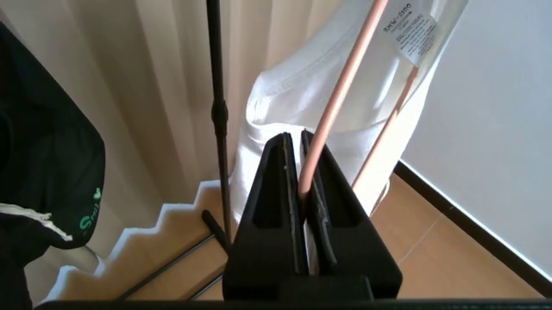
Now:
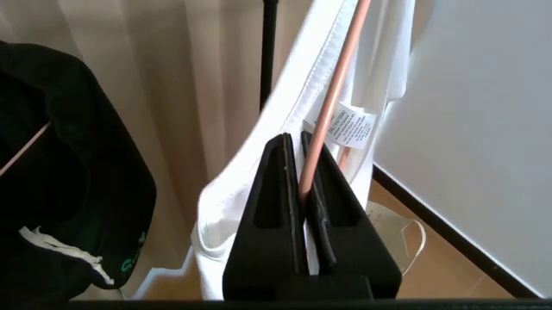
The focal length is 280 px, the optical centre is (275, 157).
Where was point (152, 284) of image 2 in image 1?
[126, 244]
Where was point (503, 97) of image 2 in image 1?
[468, 44]
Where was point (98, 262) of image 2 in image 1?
[48, 218]
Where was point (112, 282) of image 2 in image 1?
[70, 238]
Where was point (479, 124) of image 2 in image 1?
[445, 73]
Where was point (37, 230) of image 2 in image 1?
out of view
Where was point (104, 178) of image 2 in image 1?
[41, 131]
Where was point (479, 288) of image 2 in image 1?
[436, 227]
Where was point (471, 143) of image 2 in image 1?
[436, 92]
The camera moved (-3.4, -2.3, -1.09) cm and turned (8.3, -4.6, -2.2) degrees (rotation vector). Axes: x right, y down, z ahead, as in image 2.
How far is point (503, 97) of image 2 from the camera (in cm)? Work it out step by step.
In image 1: (468, 44)
Lens distortion: small
Corrected for the turn = (468, 44) rotated by (-8.3, 4.6, 2.2) degrees = (497, 91)
Shift in x = 497 - 503 = -6 px, too small to triangulate
Depth ≈ 107.8 cm
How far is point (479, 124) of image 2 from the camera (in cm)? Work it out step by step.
In image 1: (445, 73)
Lens distortion: small
Corrected for the turn = (445, 73) rotated by (-8.3, 4.6, 2.2) degrees = (474, 119)
Shift in x = 474 - 479 = -5 px, too small to triangulate
Depth ≈ 118.0 cm
